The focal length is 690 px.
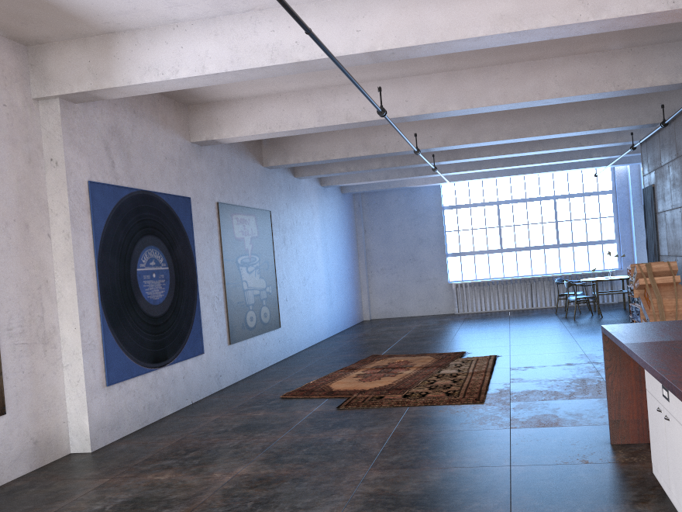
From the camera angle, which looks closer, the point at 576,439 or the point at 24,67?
the point at 576,439

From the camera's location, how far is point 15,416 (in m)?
6.26

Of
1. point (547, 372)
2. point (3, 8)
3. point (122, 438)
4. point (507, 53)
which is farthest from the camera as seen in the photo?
point (547, 372)

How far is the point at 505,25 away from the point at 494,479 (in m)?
3.69

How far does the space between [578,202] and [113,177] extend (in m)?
13.7

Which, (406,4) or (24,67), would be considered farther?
(24,67)

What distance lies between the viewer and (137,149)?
27.1 ft

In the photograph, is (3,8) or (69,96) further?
(69,96)

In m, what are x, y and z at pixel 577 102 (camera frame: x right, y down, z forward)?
(3.87, -2.51, 11.06)

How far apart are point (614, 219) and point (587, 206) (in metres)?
0.79

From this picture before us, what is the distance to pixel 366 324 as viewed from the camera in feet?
58.8

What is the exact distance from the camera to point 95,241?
7252 millimetres

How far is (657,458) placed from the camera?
4107 mm

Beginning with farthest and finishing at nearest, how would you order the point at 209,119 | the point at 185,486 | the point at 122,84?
the point at 209,119 → the point at 122,84 → the point at 185,486

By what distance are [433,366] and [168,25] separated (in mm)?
5808

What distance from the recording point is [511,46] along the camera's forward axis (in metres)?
7.88

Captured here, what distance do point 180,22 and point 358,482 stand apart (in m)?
4.37

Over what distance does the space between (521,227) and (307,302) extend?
24.0ft

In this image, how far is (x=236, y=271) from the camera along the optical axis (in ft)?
35.3

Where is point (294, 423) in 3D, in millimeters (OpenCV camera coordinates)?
(-491, 1765, 7264)

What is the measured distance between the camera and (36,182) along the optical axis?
268 inches

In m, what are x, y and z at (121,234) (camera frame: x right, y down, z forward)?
(-2.40, -0.23, 7.73)

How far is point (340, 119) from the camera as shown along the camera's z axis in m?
9.10
